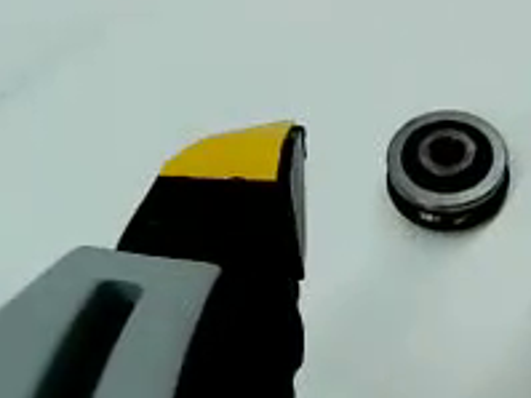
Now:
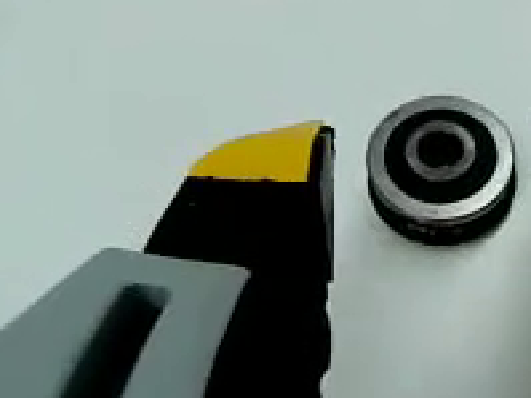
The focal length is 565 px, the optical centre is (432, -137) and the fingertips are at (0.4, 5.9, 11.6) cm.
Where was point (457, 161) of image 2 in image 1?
[461, 161]
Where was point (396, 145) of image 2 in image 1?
[411, 147]
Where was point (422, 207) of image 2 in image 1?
[431, 196]
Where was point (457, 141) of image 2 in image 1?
[461, 146]
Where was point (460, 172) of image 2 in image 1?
[462, 169]
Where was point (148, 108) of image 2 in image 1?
[200, 113]
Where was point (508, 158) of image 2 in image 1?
[502, 160]
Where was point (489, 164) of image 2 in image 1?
[486, 164]
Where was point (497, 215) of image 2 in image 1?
[493, 206]
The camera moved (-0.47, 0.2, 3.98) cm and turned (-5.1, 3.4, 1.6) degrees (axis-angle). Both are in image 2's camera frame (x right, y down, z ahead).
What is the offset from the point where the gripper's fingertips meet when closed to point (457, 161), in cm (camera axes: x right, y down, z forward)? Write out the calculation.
Same point in image 1: (461, 161)
Lens distortion: large, but it mostly cancels out here
Without the rotation = (461, 161) rotated by (5.1, -3.4, -1.6) degrees = (434, 99)
Shift in y = 99 - 161 = -62 px
Pixels from centre = 99 - (-137) = 236 px
Depth = (focal length * move down - pixels from centre * move ahead) / shift = (565 * 0.2 - 236 * 3.98) / (-62) = (113 - 939.28) / (-62) = -826.28 / (-62) = 13.3 cm
Right of the camera ≈ 0.7 cm
Down from the camera ≈ 7.8 cm
Offset = (right, down, depth) - fingertips = (0.7, 7.8, 13.3) - (0.4, 5.9, 11.6) = (0.3, 1.9, 1.7) cm
If I closed now, would that point be between the fingertips? no
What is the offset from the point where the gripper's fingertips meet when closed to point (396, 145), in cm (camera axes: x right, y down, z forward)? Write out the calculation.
Same point in image 1: (411, 147)
Lens distortion: too large to triangulate
Estimated depth ≈ 14.3 cm
Right of the camera ≈ -1.0 cm
Down from the camera ≈ 7.8 cm
Offset = (right, down, depth) - fingertips = (-1.0, 7.8, 14.3) - (0.4, 5.9, 11.6) = (-1.4, 1.9, 2.7) cm
If I closed now, would that point be between the fingertips? no
